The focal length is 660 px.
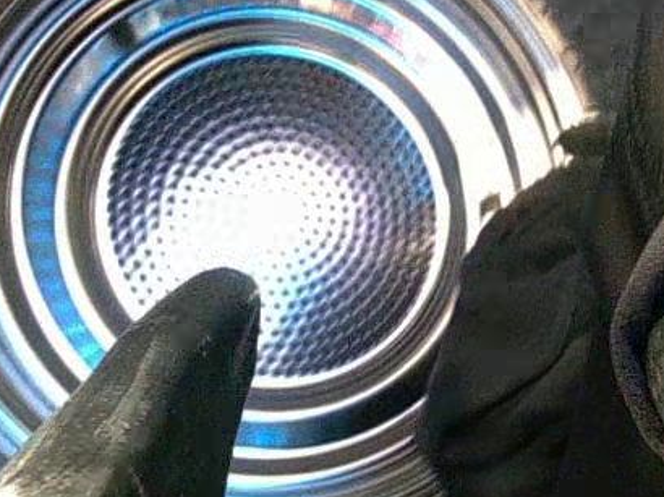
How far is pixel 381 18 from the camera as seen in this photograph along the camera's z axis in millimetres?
581

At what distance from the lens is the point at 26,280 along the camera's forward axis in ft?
1.789

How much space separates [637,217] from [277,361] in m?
0.488

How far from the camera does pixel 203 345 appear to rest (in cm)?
7.5

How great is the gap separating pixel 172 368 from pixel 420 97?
0.543 m

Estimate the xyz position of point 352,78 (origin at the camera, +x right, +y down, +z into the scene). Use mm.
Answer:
(19, -150, 587)

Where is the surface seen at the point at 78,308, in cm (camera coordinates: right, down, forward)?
(-20.5, 4.9, 56.2)

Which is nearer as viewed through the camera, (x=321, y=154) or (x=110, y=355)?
(x=110, y=355)

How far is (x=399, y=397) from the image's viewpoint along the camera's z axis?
1.862ft

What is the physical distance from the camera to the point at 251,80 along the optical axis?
58.6cm

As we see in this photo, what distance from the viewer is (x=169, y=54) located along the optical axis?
571 mm

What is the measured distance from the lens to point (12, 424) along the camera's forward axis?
501 mm

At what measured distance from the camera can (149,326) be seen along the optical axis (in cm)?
7.6

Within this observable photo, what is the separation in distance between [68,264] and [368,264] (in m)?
0.247

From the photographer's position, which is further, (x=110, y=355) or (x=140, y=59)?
(x=140, y=59)

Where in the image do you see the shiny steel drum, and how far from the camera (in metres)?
(266, 199), 0.589 metres

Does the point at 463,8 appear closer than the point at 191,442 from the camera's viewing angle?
No

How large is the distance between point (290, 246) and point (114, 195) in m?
0.152
